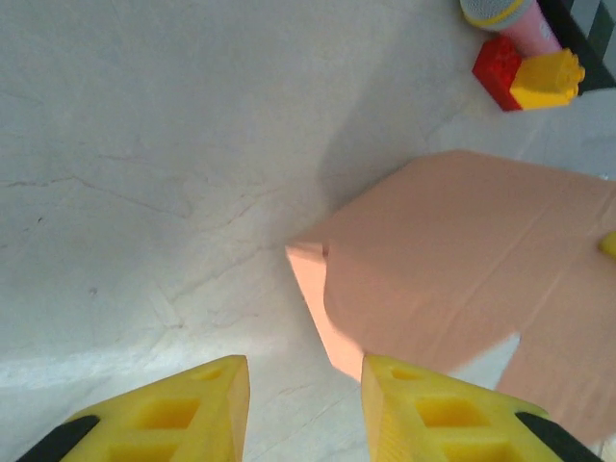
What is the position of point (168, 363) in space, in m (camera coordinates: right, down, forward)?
(-0.082, 0.080, 0.230)

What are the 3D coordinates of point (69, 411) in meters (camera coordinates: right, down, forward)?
(-0.128, 0.098, 0.205)

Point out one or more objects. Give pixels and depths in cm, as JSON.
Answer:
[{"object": "red brick", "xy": [494, 71], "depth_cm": 31.9}, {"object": "yellow brick", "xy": [549, 77], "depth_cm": 30.7}]

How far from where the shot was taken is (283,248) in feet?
0.854

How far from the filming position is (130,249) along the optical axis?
20.9 cm

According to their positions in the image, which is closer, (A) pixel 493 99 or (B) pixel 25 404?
(B) pixel 25 404

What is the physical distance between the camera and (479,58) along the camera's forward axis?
33.0cm

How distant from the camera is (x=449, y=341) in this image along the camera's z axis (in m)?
0.155

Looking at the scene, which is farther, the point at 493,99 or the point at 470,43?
the point at 493,99

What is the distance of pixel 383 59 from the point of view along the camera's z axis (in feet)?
0.917

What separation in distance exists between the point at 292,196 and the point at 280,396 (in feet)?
0.481

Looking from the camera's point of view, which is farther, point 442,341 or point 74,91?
point 74,91

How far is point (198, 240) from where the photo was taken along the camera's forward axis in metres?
0.228

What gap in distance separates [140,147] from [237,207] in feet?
0.215

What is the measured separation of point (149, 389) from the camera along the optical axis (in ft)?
0.237

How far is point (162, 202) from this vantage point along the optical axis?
0.214 m

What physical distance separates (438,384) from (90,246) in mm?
188

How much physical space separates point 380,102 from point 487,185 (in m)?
0.103
